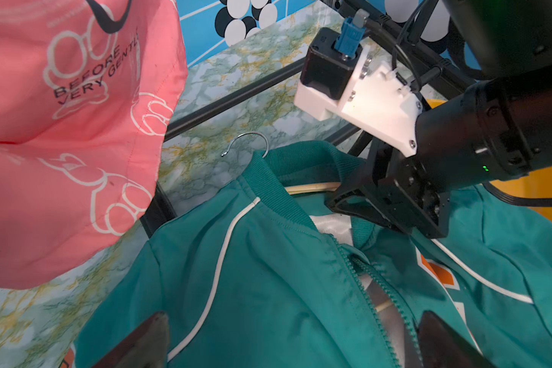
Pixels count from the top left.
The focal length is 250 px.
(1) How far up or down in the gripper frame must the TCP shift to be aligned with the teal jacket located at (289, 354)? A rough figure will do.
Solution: Go 0.08 meters down.
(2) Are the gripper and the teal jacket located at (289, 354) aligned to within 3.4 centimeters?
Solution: no
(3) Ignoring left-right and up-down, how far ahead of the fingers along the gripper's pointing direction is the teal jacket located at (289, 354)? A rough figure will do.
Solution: Close to 0.04 meters.
